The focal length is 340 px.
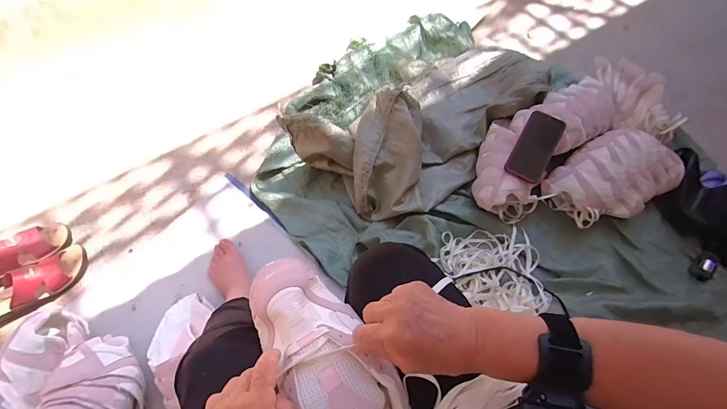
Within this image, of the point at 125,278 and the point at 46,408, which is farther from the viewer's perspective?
the point at 125,278

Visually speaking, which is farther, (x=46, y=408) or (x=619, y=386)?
(x=46, y=408)

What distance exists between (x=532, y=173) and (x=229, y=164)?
775mm

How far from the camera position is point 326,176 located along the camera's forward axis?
0.913m

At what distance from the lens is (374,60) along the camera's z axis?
3.508 ft

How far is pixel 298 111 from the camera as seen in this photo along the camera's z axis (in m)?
1.002

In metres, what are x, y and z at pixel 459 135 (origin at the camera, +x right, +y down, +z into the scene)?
(0.253, -0.182, 0.893)

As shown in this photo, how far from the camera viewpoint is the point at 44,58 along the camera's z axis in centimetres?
110.2

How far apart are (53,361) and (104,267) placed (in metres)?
0.231

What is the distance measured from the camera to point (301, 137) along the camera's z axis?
79.9cm

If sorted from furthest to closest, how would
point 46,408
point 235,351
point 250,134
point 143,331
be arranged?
point 250,134, point 143,331, point 46,408, point 235,351

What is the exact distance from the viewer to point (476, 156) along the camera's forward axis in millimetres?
903

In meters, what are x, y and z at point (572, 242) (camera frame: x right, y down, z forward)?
(0.528, 0.096, 0.855)

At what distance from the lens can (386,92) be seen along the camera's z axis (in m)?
0.795

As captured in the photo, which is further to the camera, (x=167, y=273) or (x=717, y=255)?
(x=717, y=255)

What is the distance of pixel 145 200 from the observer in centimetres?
87.0

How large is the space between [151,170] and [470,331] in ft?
3.012

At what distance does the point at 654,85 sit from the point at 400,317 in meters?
1.030

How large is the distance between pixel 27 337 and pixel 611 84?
139.0 centimetres

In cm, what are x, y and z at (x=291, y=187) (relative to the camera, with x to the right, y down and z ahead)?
(-19.1, -4.5, 89.7)

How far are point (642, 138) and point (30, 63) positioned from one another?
1.815 m

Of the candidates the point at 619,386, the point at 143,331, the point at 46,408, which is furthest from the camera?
the point at 143,331

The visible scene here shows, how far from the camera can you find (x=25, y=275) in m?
0.699
